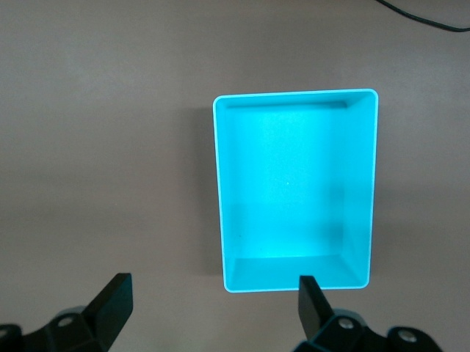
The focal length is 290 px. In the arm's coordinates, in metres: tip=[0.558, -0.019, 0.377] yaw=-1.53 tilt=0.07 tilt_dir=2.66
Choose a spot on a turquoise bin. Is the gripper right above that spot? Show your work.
Turquoise bin: pixel (294, 183)
Where the gripper would land: (235, 173)
Offset right in the picture ≈ 0.111 m
Offset up in the picture ≈ -0.020 m
Picture right, in the arm's axes = (cos(yaw), sin(yaw)) = (cos(-1.53), sin(-1.53)) = (0.041, -0.999)
Picture up, in the arm's axes = (-sin(yaw), cos(yaw)) = (0.999, 0.041)
Move = offset right × picture right + offset up × picture up = 0.111 × (0.041, -0.999) + (-0.020) × (0.999, 0.041) = (-0.015, -0.112) m
Goal = tip + move = (0.558, -0.019) + (-0.015, -0.112) = (0.543, -0.131) m
Distance to move = √((-0.015)² + (-0.112)²) = 0.113 m
Lined up (within 0.02 m)? 0.113 ≥ 0.02, so no
